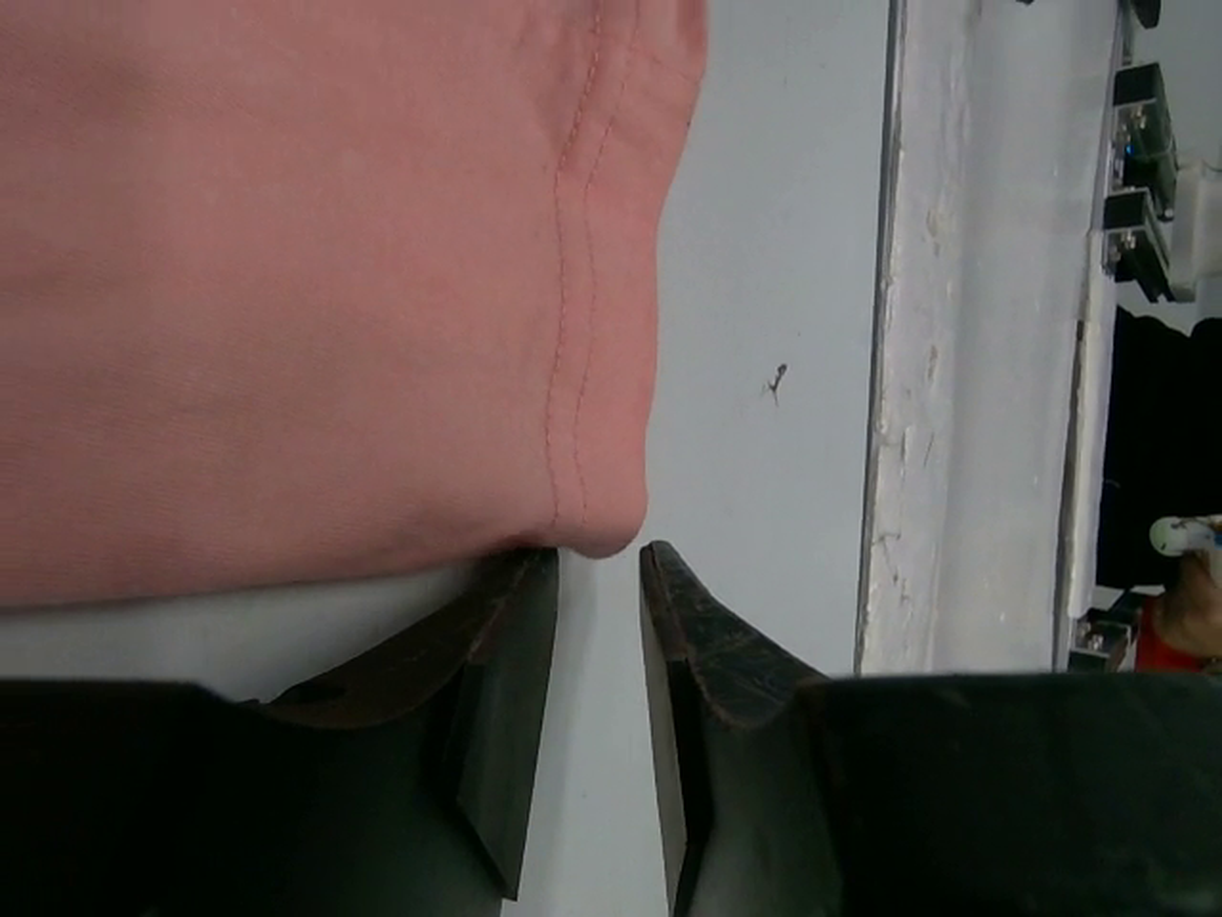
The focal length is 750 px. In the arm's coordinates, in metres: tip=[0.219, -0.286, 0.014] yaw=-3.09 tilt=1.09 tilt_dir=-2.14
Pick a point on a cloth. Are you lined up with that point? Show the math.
Cloth: at (329, 247)
Going straight down, the gripper lands at: (586, 550)
Error right in the picture: about -0.053 m
Error up in the picture: about 0.052 m
Picture right, in the arm's axes = (cos(yaw), sin(yaw)) = (cos(-3.09), sin(-3.09)) = (-0.999, -0.052)
Picture up, in the arm's axes = (-sin(yaw), cos(yaw)) = (0.052, -0.999)
Move = error right * picture right + error up * picture up = -0.053 * (-0.999, -0.052) + 0.052 * (0.052, -0.999) = (0.056, -0.049) m
Goal = tip + move = (0.219, -0.286) + (0.056, -0.049) = (0.275, -0.335) m
Distance to move = sqrt(0.056^2 + (-0.049)^2) = 0.074 m
Lined up (within 0.02 m)? 0.074 >= 0.02, so no
